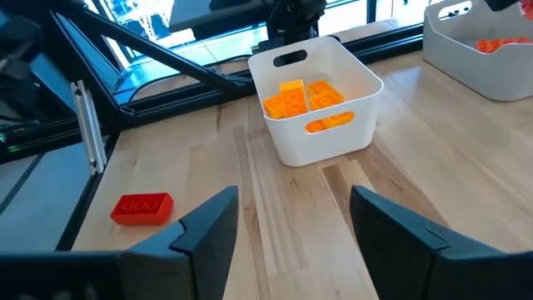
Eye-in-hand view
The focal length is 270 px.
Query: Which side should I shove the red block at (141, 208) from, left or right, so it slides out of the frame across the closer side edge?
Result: Right.
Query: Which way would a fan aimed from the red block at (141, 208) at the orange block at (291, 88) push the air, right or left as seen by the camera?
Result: Right.
